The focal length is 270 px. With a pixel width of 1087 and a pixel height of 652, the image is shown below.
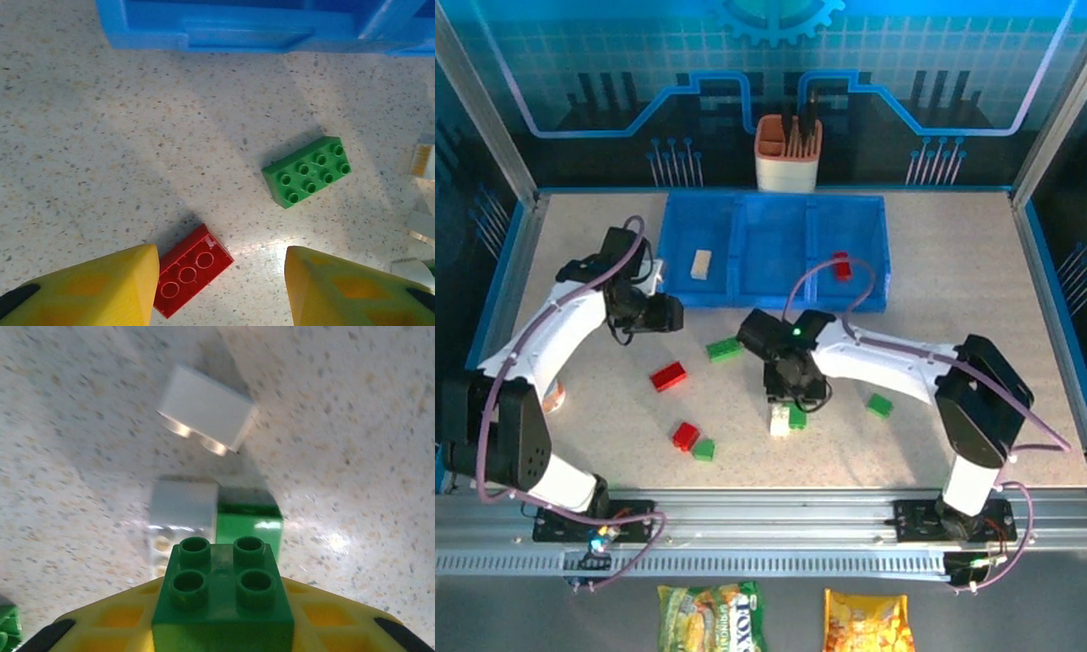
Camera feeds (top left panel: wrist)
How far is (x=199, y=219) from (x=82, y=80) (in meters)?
0.13

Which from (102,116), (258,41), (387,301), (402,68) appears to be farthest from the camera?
(402,68)

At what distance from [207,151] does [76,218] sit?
10.5 cm

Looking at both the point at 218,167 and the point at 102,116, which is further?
the point at 218,167

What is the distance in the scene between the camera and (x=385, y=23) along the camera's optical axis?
14.6 cm

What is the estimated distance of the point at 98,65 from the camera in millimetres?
176

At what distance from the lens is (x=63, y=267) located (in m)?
0.19

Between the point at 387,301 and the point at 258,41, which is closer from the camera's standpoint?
the point at 387,301

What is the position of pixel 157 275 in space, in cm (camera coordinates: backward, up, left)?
(-9.4, -4.0, 2.1)

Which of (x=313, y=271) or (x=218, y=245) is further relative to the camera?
(x=218, y=245)

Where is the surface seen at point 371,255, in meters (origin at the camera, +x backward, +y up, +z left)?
(-0.252, -0.090, -0.149)

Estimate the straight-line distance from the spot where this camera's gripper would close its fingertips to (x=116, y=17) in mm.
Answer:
113

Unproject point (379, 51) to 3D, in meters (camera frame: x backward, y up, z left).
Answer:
(-0.188, 0.079, -0.116)

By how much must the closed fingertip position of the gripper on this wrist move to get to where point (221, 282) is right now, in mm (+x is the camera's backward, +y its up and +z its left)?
(-126, -65, -2)

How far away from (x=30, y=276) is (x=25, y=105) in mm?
117

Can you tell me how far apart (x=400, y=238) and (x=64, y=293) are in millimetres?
294

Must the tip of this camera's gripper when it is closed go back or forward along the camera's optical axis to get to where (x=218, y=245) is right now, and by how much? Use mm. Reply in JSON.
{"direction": "forward", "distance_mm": 95}

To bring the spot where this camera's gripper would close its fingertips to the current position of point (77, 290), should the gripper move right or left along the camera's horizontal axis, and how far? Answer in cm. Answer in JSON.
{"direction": "left", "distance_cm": 3.8}

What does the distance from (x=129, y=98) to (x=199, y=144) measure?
59mm

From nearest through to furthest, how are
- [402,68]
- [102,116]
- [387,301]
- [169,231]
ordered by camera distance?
1. [387,301]
2. [102,116]
3. [169,231]
4. [402,68]

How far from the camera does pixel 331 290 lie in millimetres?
61

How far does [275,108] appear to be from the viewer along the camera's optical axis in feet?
0.68

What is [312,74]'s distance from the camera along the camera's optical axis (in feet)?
0.69

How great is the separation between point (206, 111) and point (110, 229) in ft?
0.37

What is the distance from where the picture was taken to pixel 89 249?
0.19 meters

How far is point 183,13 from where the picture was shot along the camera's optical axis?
0.430 ft

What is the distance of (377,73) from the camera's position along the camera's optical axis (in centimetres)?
22.5
